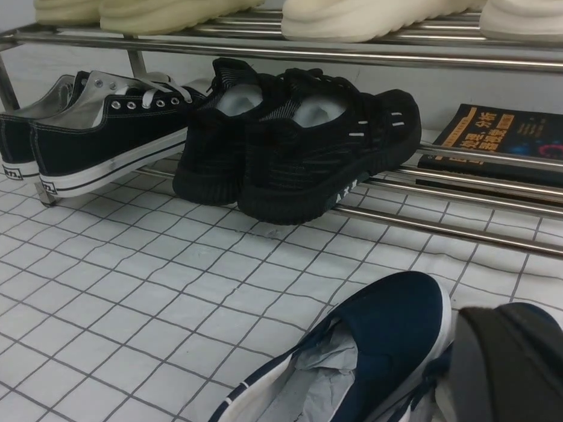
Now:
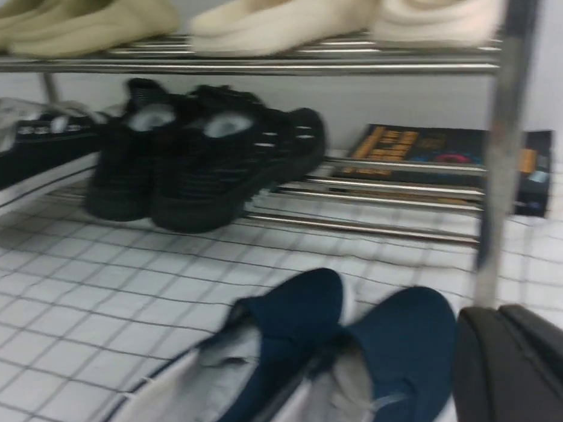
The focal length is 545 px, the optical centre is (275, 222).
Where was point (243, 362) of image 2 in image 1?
[338, 372]
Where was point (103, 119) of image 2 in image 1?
[190, 96]
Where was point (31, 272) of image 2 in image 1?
[122, 244]
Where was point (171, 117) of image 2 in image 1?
[259, 99]
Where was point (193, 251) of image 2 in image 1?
[277, 235]
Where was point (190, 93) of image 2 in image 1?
[278, 75]
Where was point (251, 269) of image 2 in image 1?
[336, 260]
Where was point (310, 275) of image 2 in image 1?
[404, 282]
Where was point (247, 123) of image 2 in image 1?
[338, 110]
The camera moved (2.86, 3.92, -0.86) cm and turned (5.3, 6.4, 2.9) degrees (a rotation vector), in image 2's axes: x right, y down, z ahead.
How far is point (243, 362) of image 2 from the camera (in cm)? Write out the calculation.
Same point in image 1: (338, 372)
Lens distortion: small
Corrected for the turn = (338, 372) rotated by (-5.3, -6.4, -2.9) degrees = (287, 425)
Parallax in y = 425 - 362 = 63 px
Pixels from centre = 425 - 222 = 203 px
Depth = (focal length * move down - pixels from centre * move ahead) / parallax = (545 * 3.92 - 203 * (-0.86)) / 63 = (2136.4 - (-174.58)) / 63 = 2310.98 / 63 = 36.7 cm
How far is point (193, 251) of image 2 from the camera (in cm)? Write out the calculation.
Same point in image 1: (277, 235)
Lens distortion: small
Corrected for the turn = (277, 235) rotated by (-5.3, -6.4, -2.9) degrees = (218, 287)
Parallax in y = 287 - 251 = 36 px
Pixels from centre = 287 - 222 = 65 px
Depth = (focal length * move down - pixels from centre * move ahead) / parallax = (545 * 3.92 - 65 * (-0.86)) / 36 = (2136.4 - (-55.9)) / 36 = 2192.3 / 36 = 60.9 cm
